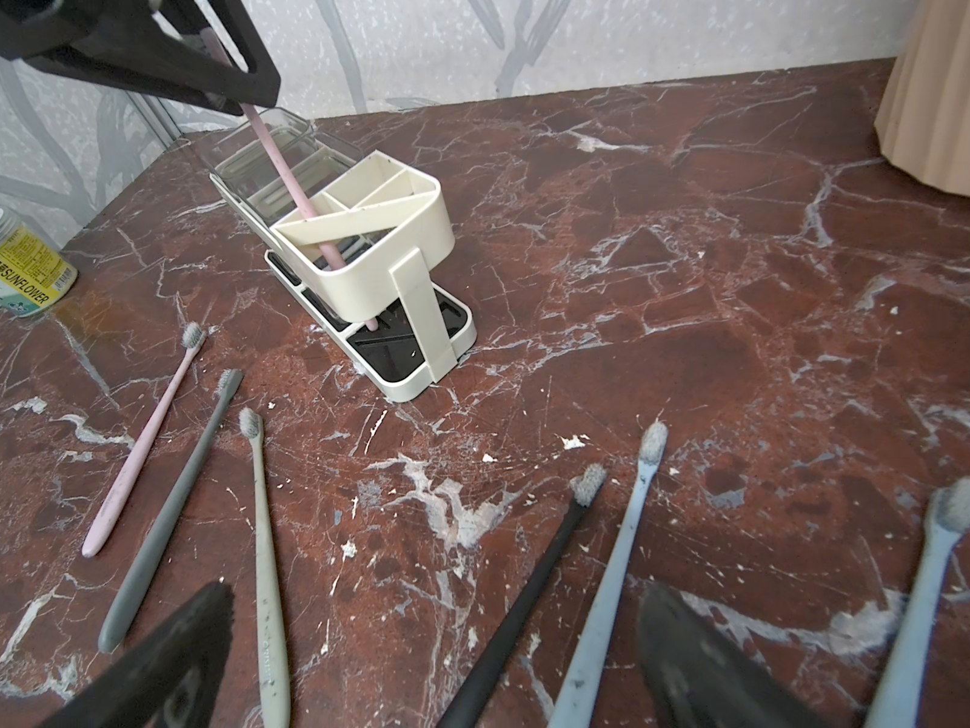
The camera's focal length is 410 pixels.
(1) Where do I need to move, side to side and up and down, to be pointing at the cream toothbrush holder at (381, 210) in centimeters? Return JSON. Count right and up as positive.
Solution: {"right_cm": -2.8, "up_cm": 5.9}
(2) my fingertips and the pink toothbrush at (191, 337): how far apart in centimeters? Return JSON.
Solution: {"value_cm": 35.4}
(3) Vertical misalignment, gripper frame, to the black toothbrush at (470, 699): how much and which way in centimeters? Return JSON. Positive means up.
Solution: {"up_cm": -11.7}
